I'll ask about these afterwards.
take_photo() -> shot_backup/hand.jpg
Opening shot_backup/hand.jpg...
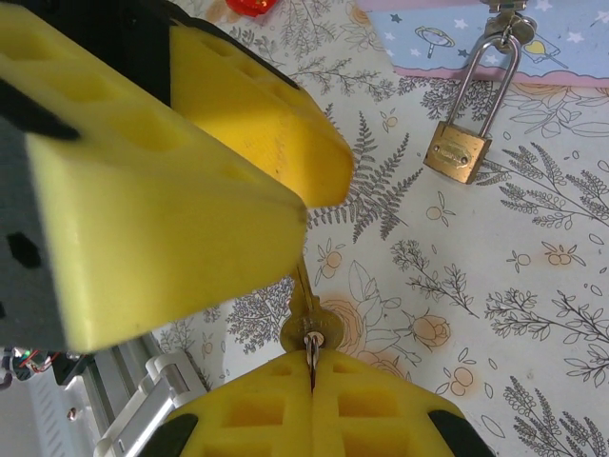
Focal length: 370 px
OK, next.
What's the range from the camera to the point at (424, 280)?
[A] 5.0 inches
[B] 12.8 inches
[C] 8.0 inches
[C]
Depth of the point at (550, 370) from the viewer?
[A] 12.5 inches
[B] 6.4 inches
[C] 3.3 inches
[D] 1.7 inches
[B]
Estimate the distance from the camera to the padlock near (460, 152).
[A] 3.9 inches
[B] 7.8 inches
[B]
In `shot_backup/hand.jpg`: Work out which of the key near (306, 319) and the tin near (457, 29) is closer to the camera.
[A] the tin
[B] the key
[B]
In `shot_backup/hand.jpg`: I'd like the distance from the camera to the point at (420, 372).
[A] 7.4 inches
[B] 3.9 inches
[A]
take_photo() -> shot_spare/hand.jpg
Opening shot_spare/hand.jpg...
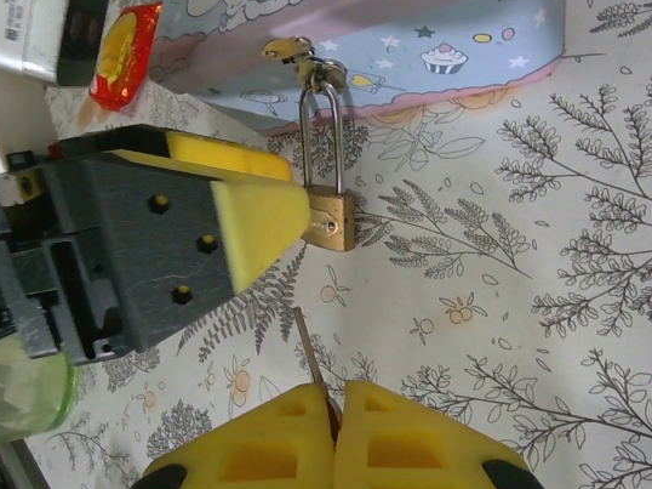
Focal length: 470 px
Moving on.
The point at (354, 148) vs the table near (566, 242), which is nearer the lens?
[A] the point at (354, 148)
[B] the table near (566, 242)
[B]
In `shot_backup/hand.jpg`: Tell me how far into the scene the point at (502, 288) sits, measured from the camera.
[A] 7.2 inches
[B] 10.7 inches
[A]
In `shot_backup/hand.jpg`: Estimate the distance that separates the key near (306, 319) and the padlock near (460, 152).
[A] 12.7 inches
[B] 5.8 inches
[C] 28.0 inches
[B]
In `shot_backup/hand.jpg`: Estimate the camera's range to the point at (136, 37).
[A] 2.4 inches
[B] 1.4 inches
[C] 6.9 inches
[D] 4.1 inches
[D]
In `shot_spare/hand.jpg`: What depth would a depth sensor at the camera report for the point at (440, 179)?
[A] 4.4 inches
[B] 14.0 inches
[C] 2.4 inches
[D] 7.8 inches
[D]
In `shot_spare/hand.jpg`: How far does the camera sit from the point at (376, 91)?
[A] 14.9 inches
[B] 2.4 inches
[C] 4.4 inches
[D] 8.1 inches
[D]
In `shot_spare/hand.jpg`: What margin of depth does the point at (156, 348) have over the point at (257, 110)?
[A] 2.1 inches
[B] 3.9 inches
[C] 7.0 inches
[A]
